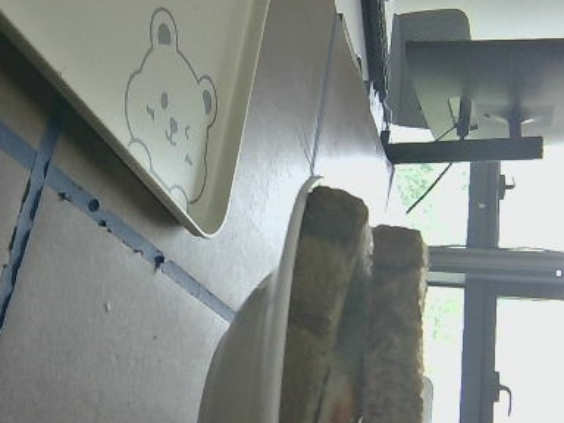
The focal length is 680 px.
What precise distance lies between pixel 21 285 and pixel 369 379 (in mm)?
162

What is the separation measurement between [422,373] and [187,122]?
26.9cm

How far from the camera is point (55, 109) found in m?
0.304

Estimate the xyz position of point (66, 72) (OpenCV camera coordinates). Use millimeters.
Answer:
(-99, -64, 307)

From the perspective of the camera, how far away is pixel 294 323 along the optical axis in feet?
0.644

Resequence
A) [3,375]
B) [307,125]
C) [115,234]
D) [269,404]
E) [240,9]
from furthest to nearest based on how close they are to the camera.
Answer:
[307,125], [240,9], [115,234], [3,375], [269,404]

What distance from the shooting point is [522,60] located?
112.3cm

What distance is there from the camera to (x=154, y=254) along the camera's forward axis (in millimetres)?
397

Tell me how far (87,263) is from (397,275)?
6.88 inches

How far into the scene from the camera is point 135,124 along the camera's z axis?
1.209 feet

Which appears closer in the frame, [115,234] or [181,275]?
[115,234]

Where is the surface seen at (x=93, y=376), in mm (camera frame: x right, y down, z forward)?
(-96, 84, 339)

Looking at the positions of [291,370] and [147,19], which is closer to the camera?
[291,370]

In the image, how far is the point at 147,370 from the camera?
0.392m

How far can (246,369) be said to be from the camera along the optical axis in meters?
0.194

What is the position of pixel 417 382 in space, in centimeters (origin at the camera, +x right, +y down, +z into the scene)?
(3.8, 4.9, 20.0)

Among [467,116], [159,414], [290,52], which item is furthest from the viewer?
[467,116]

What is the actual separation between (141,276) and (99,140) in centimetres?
8.8

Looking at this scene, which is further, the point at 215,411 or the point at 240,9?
the point at 240,9

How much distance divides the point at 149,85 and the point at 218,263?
0.154m

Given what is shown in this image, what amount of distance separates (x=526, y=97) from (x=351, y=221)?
1115 mm

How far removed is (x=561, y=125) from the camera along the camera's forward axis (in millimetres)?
1328

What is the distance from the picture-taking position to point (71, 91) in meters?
0.294
